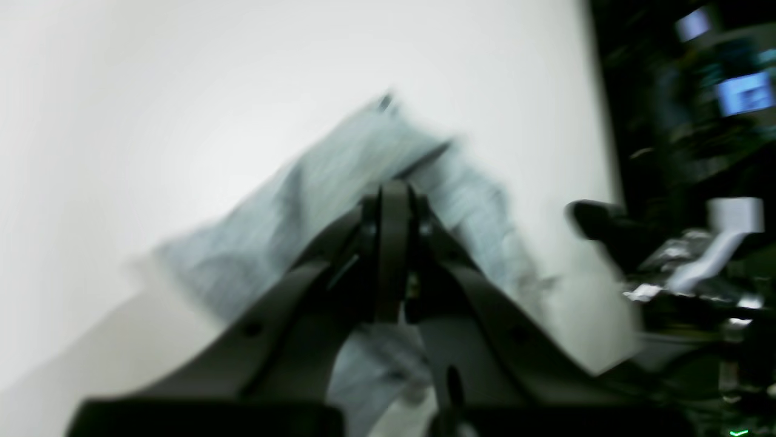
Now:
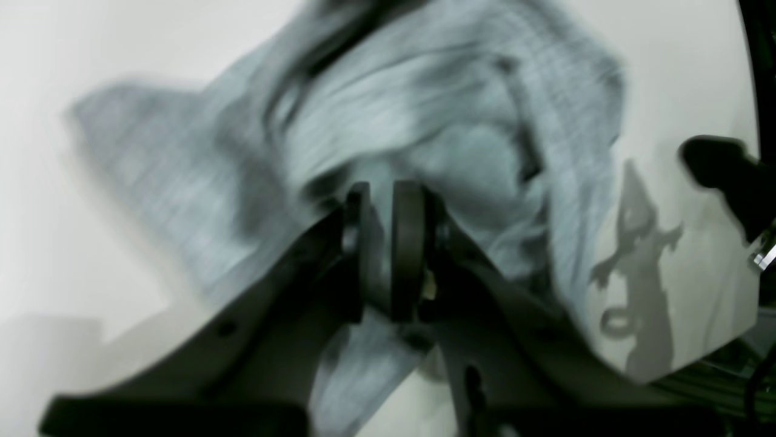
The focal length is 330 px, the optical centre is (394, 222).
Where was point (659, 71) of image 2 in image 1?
[550, 157]
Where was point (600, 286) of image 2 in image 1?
hidden
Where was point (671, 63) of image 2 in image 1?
[557, 151]
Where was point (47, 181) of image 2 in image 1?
[142, 267]
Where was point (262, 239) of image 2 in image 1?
hidden
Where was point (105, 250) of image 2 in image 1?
[182, 317]
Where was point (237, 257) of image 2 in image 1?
hidden
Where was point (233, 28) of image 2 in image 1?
[272, 148]
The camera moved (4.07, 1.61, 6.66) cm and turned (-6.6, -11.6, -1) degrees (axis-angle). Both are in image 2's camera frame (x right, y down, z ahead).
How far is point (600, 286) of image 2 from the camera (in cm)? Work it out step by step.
In image 1: hidden, so can't triangulate
Estimated depth ≈ 27.7 cm
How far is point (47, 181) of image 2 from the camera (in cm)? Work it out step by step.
In image 1: (142, 267)
Lens distortion: small
Without the rotation = (142, 267) rotated by (6.6, 11.6, 1) degrees = (236, 222)
Parallax in x = 236 - 47 = 189 px
Pixels from centre = 236 - 394 = -158 px
Depth = (focal length × move right - pixels from centre × move ahead) / parallax = (330 × 4.07 - (-158) × 6.66) / 189 = (1343.1 - (-1052.28)) / 189 = 2395.38 / 189 = 12.7 cm
